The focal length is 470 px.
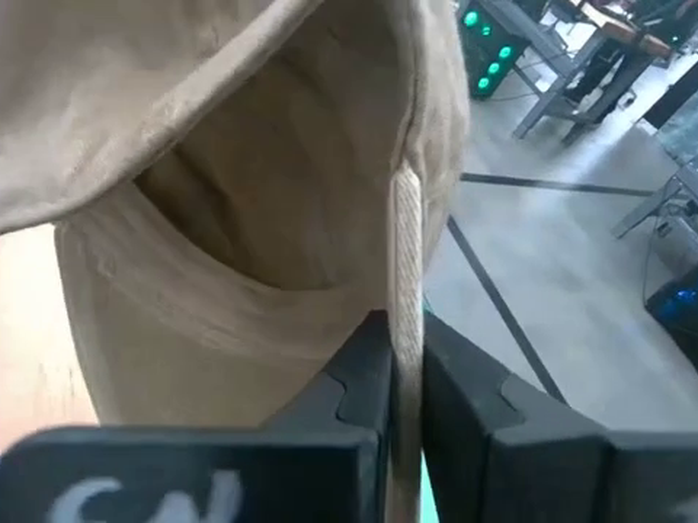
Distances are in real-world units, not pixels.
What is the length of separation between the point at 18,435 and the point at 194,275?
0.244 m

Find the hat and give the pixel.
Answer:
(250, 218)

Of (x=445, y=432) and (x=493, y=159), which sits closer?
(x=445, y=432)

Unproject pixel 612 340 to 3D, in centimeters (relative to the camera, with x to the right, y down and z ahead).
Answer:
(122.1, 36.6, 217.7)

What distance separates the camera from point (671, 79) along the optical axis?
370.5cm

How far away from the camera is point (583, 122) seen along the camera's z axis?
3.531 m

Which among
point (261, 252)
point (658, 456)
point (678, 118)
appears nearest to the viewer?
point (658, 456)

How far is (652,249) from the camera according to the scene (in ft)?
9.565

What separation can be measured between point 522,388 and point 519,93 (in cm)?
396.1

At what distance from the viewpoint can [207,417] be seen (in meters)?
0.153

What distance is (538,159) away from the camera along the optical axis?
3115 mm

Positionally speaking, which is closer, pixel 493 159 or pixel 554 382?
pixel 554 382

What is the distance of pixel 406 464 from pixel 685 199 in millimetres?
3297

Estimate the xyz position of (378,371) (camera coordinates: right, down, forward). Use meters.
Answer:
(0.005, 0.017, 0.075)

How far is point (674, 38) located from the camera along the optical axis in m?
3.111

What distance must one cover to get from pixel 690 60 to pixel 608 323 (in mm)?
2656

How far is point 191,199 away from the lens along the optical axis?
0.150 meters

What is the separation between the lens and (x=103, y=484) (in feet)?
0.117
